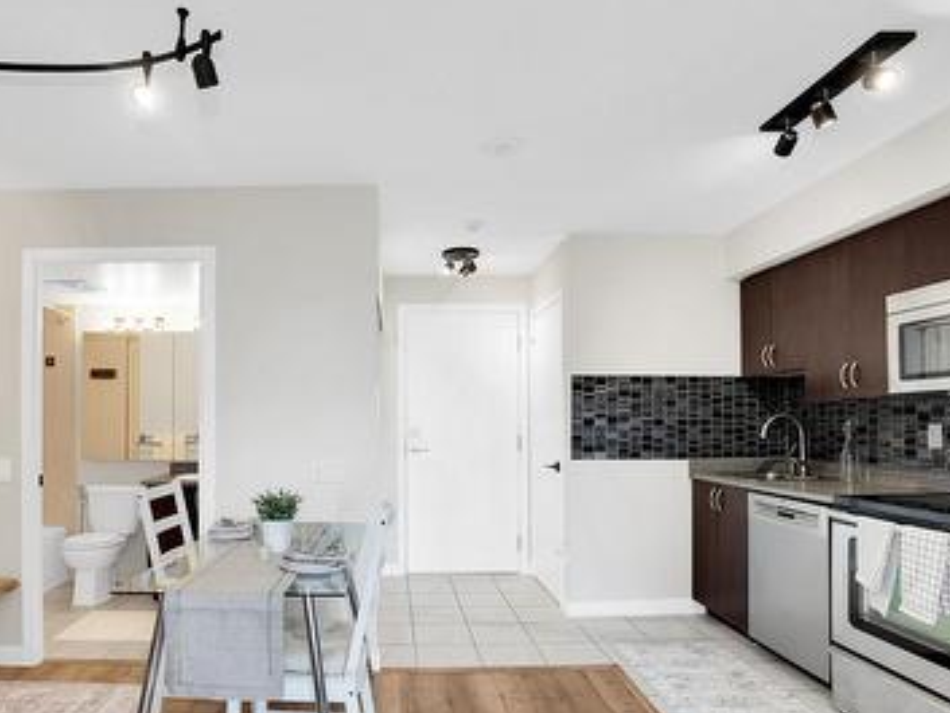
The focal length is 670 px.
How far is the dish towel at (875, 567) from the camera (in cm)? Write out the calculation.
Edges: (876, 520), (873, 609)
True size ≈ 33.7 cm
Size in pixels = √((876 − 873)² + (609 − 520)²) = 89 px
Depth = focal length × true size ÷ size in pixels = 670 × 33.7 ÷ 89 = 253.7 cm
